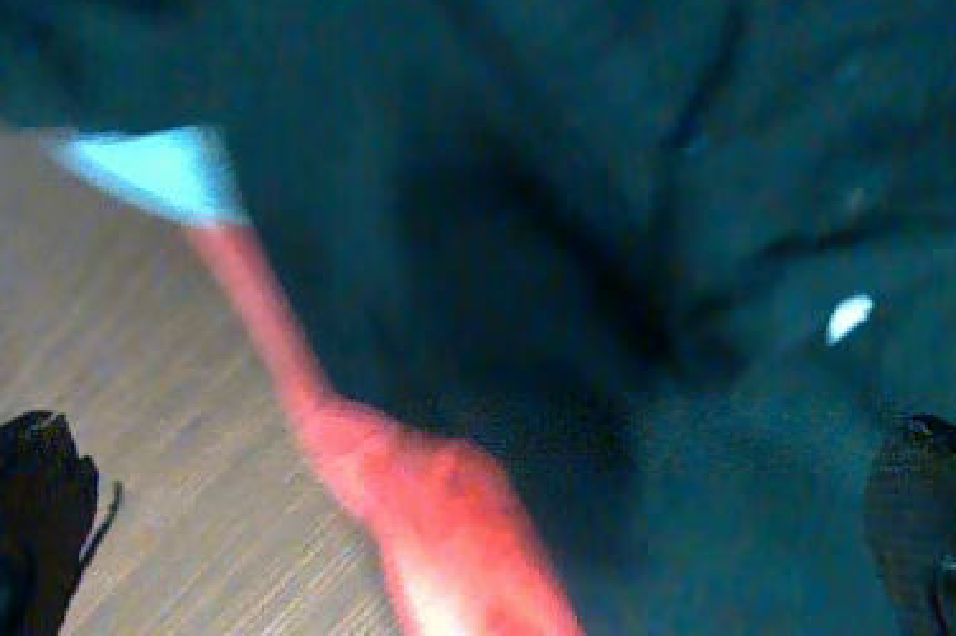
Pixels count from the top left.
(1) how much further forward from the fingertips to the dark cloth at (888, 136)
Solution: 0.082 meters
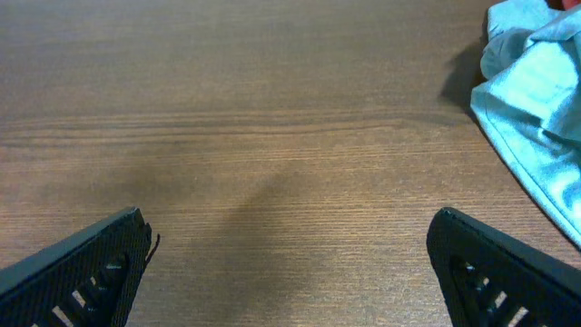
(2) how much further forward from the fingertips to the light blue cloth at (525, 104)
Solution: 0.151 meters
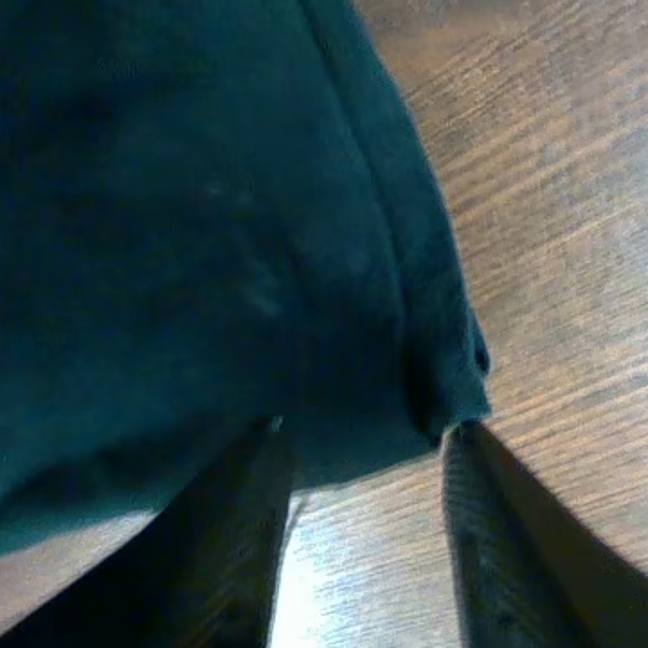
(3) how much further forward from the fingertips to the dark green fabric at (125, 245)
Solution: 0.051 meters
